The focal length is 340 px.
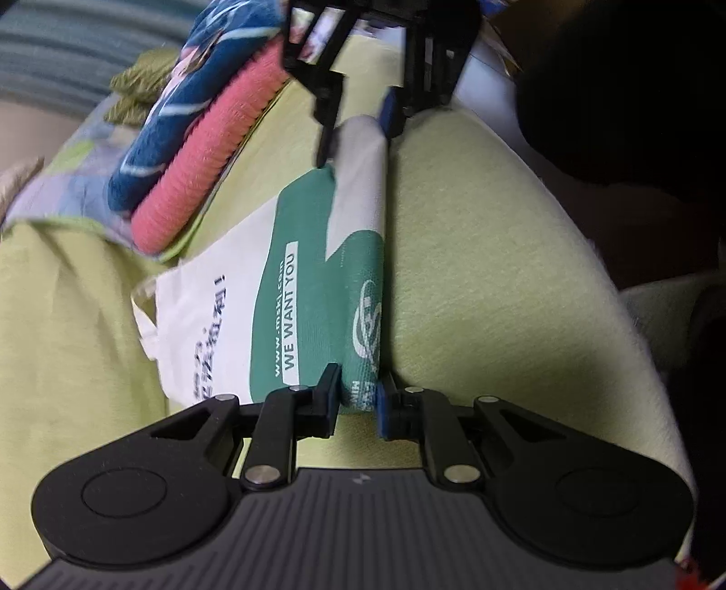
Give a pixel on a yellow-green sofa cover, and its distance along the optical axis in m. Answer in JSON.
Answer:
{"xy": [490, 282], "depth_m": 0.139}

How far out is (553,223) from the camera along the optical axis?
5.14 inches

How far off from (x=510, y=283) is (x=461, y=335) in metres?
0.03

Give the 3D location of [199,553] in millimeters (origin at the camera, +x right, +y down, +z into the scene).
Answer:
(-27, 40, 37)

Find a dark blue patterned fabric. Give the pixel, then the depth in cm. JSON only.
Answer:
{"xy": [191, 105], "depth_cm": 40.4}

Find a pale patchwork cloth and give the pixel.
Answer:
[68,191]

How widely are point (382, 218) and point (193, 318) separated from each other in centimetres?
22.1

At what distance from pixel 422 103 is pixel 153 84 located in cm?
88.7

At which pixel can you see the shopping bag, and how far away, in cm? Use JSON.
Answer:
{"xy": [313, 291], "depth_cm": 18.2}

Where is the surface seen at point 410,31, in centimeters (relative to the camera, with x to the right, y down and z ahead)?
(2.4, -14.6, 14.0)

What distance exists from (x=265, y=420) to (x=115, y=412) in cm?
49.4

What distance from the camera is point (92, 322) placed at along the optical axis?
1.425 feet

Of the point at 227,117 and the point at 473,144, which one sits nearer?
the point at 473,144

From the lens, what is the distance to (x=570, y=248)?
4.83 inches

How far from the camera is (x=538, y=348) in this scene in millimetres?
119

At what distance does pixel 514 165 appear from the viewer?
6.00 inches

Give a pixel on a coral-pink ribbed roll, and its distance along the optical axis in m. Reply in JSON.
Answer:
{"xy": [204, 159], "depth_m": 0.465}

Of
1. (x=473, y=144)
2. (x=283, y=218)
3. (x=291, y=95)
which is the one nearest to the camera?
(x=473, y=144)

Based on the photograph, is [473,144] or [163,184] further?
[163,184]

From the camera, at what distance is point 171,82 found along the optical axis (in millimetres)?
504

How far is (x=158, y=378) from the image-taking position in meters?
0.50

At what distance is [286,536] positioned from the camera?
4.4 centimetres
